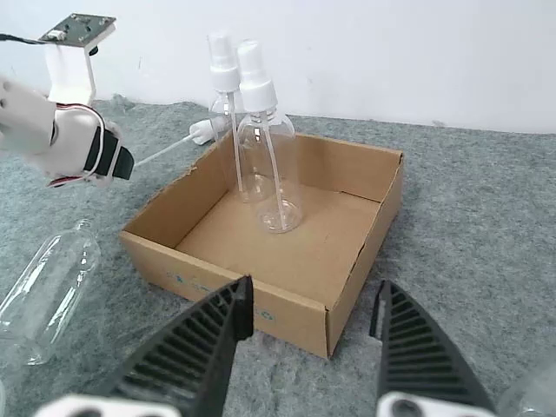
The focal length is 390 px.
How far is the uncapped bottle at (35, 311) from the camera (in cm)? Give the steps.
Actual size ≈ 17.0 cm
Endpoints: (9, 363), (83, 218)
Apparent size = √((83 - 9)² + (363 - 218)²) = 163 px
Depth = focal length × actual size / apparent size = 390 × 17.0 / 163 = 40.7 cm
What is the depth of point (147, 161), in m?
0.53
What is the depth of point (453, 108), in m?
0.53
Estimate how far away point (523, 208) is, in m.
0.39
